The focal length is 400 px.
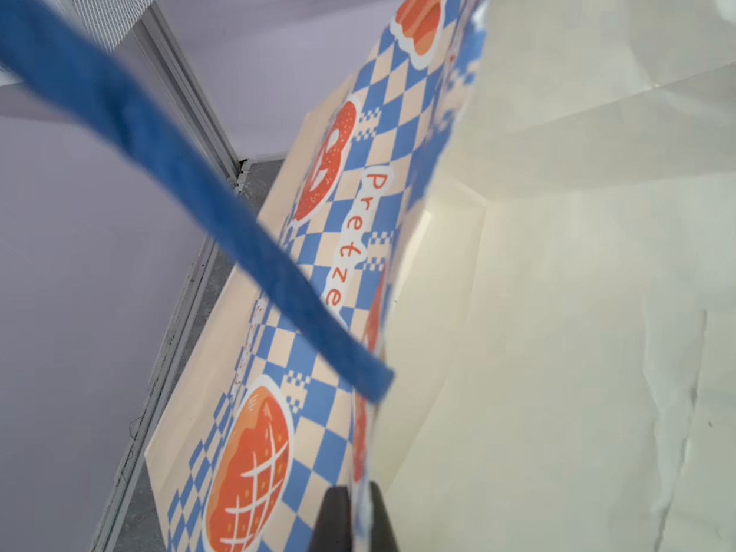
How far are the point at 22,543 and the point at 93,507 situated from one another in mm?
69

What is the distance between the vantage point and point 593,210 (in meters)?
0.235

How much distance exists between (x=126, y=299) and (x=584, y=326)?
0.484 metres

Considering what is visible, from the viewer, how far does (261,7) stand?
0.502m

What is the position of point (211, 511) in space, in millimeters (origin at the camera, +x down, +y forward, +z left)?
(74, 130, 53)

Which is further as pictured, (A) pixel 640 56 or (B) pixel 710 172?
(B) pixel 710 172

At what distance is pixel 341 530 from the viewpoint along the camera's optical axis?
75mm

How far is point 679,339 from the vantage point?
0.208 metres

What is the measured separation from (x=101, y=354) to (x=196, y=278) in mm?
159

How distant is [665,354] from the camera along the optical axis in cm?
21.1

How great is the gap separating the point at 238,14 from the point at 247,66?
0.062 metres

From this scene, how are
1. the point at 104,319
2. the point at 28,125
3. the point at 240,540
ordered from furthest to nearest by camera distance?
the point at 104,319 > the point at 28,125 > the point at 240,540

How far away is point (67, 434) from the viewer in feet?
1.279

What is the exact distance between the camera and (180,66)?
54.6 centimetres

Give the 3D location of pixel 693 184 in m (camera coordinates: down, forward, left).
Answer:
(-0.040, 0.197, -0.151)

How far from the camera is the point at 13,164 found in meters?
0.353

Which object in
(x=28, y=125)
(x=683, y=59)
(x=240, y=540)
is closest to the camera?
(x=240, y=540)

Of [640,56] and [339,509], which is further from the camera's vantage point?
[640,56]

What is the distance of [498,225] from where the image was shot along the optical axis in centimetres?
28.0

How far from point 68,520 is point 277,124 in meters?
0.541

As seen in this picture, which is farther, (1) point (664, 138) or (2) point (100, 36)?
(2) point (100, 36)

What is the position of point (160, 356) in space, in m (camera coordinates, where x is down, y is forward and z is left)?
(0.101, 0.512, 0.278)

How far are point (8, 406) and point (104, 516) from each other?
16.3cm
